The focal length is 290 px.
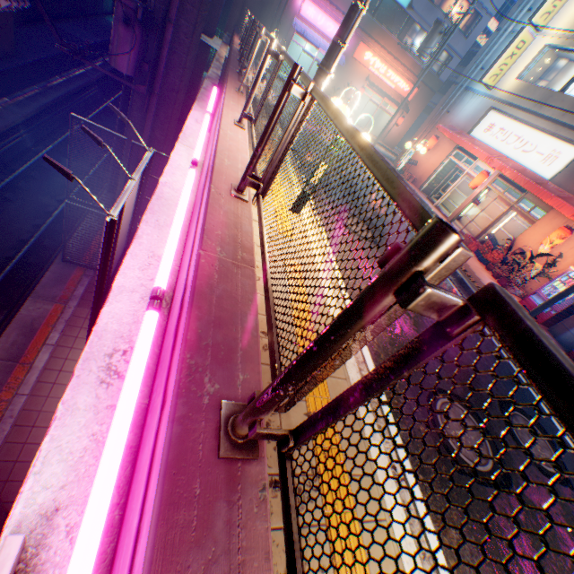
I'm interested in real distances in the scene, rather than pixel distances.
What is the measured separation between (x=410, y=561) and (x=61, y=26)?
122 ft

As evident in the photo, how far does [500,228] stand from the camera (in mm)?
14828

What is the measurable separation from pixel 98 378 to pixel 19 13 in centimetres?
3068

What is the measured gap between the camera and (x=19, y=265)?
32.0 ft

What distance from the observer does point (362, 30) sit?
23.4 meters

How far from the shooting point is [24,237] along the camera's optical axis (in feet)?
34.9

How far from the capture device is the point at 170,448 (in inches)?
48.8

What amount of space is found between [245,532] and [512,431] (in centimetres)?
591

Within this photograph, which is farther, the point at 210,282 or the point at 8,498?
the point at 8,498

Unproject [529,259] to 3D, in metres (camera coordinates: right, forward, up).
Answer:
(9.38, 11.09, 1.06)

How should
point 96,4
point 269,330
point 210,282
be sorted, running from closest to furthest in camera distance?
point 269,330
point 210,282
point 96,4

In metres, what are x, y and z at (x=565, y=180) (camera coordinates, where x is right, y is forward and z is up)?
(11.60, 11.95, 4.43)

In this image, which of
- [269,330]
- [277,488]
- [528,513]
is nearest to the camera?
[269,330]

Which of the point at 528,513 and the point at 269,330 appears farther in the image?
the point at 528,513

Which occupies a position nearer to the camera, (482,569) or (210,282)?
(210,282)

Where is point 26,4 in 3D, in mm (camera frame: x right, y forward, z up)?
(-6653, 7328, 7225)

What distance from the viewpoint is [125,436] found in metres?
1.38

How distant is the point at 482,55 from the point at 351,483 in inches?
931

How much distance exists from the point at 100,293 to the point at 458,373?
6656 millimetres

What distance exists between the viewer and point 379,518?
257 cm

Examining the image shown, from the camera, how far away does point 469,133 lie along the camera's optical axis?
54.8 feet

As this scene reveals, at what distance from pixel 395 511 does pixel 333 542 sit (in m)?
2.29

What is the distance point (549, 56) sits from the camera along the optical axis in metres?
14.5
